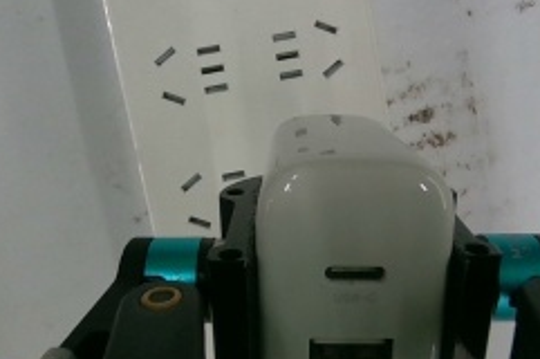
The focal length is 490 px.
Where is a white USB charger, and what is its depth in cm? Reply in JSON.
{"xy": [357, 290], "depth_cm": 7.7}
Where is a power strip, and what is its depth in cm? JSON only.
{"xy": [240, 43], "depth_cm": 16.0}
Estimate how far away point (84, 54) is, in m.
0.184
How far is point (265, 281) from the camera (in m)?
0.078
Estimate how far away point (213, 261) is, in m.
0.076
